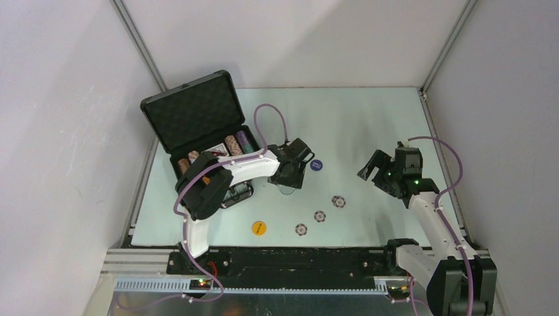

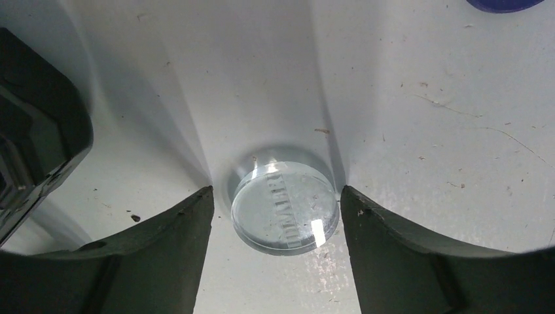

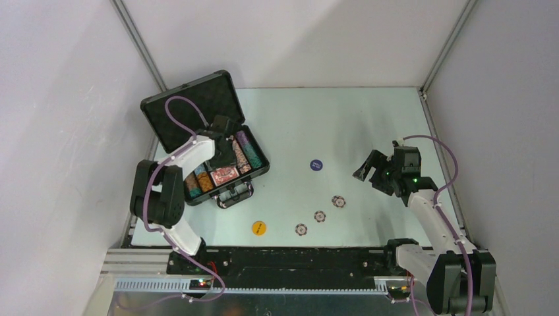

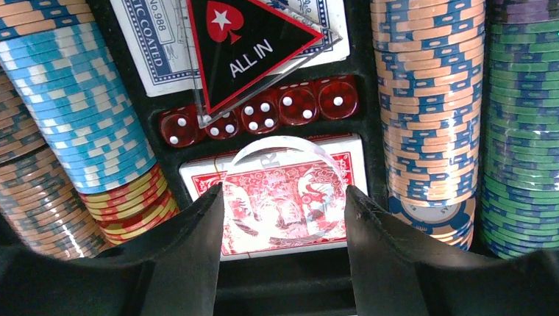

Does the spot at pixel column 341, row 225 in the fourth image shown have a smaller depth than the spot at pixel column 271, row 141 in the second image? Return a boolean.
false

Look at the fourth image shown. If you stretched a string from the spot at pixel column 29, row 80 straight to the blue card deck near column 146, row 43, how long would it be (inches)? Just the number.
1.8

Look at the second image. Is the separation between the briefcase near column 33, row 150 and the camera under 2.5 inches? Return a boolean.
false

